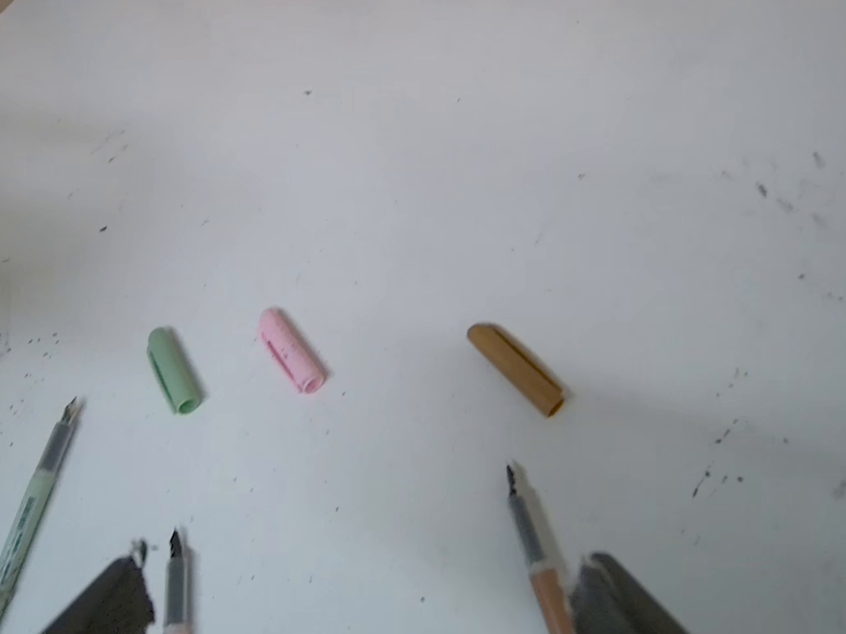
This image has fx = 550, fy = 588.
Sweeping the pink pen located at (174, 627) farther from the green pen located at (0, 590): fingers go on which side of the pink pen located at (174, 627), right or left, in the camera view?
left
If a robot told to pick up whichever of the green pen located at (0, 590) or the green cap located at (169, 365) is on the left grabbed the wrong one, which did it grab?
the green cap
If you covered the right half of this photo with your hand, would most of the pink pen located at (174, 627) still be visible?
yes
Would it be wrong to say the gripper is to the right of the brown pen located at (540, 569) in the wrist camera image?
yes
If you rotated this photo by 180 degrees, would the pink cap located at (305, 375) be the lower of the two, compared with the pink pen located at (174, 627)?
yes
In a coordinate system for this image where y increases upward, would the pink cap located at (305, 375) get a higher y value than the green pen located at (0, 590)?
yes
